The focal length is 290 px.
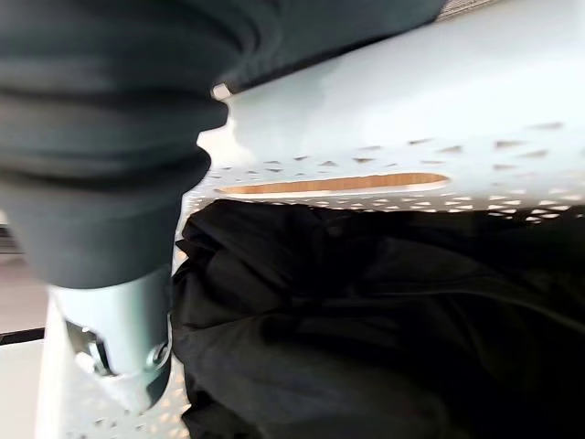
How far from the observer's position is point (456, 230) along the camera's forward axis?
0.145 metres

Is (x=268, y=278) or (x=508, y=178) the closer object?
(x=508, y=178)

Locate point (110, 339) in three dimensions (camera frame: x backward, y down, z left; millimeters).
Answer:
(-72, 26, 42)

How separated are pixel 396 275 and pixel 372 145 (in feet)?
0.343

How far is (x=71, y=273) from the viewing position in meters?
0.060

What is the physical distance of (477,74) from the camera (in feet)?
0.161

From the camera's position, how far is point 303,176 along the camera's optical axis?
0.104 m

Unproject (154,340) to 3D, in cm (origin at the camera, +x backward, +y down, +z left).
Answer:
(-8.1, 3.0, 3.5)

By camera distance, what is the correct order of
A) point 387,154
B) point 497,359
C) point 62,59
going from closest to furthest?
point 62,59
point 387,154
point 497,359

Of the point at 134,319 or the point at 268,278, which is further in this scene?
the point at 268,278

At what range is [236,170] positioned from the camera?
10.6cm

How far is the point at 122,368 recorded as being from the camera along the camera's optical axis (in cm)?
8.0

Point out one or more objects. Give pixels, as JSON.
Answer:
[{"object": "black cloth", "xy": [385, 329]}]

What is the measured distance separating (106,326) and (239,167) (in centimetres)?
6.2

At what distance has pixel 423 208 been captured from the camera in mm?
146

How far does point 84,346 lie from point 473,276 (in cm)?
15.4

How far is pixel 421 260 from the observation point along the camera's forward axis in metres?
0.148

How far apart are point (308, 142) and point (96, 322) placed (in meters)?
0.067
